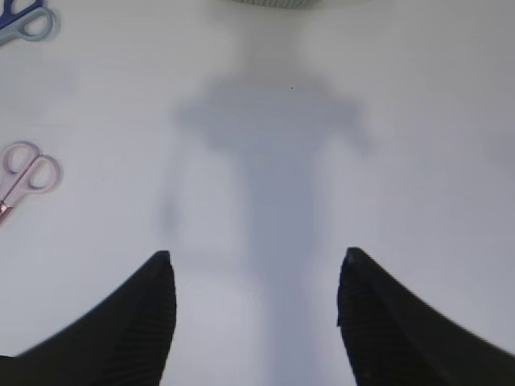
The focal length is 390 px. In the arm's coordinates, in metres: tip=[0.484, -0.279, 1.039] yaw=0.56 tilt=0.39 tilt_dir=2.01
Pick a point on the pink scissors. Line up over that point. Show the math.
Pink scissors: pixel (17, 185)
Going straight down, the gripper lands at: (237, 195)
Error right in the image ~ -0.194 m
Error up in the image ~ 0.012 m
Image right, in the arm's axes = (cos(yaw), sin(yaw)) = (cos(0.56), sin(0.56)) = (0.847, 0.531)
Image up, in the arm's axes = (-sin(yaw), cos(yaw)) = (-0.531, 0.847)
Move = error right * image right + error up * image up = -0.194 * (0.847, 0.531) + 0.012 * (-0.531, 0.847) = (-0.171, -0.093) m
New position = tip + move = (0.484, -0.279) + (-0.171, -0.093) = (0.313, -0.372) m
Length of the move = sqrt((-0.171)**2 + (-0.093)**2) = 0.195 m
Lined up already (within 0.02 m)? 0.195 >= 0.02, so no
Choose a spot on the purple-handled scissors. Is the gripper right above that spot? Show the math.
Purple-handled scissors: pixel (14, 23)
Going straight down, the gripper lands at: (237, 195)
Error right in the image ~ -0.198 m
Error up in the image ~ 0.157 m
Image right, in the arm's axes = (cos(yaw), sin(yaw)) = (cos(0.56), sin(0.56)) = (0.847, 0.531)
Image up, in the arm's axes = (-sin(yaw), cos(yaw)) = (-0.531, 0.847)
Move = error right * image right + error up * image up = -0.198 * (0.847, 0.531) + 0.157 * (-0.531, 0.847) = (-0.251, 0.028) m
New position = tip + move = (0.484, -0.279) + (-0.251, 0.028) = (0.233, -0.251) m
Length of the move = sqrt((-0.251)**2 + 0.028**2) = 0.253 m
Lined up (within 0.02 m)? 0.253 >= 0.02, so no
